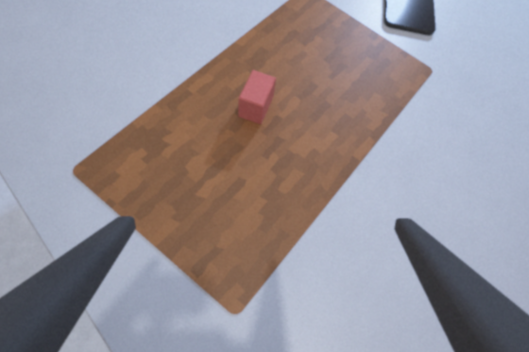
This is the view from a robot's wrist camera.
Looking at this frame, should the TCP go left to align with the point at (102, 136)? yes
Does the direction the gripper faces take it within 10 mm of the block located at (256, 96)? no
What depth does the camera see the block located at (256, 96) at? (in millimetres) Estimated at 352 mm.
How far does the hand have to reach forward to get level with the point at (102, 136)? (in millimetres) Estimated 235 mm.
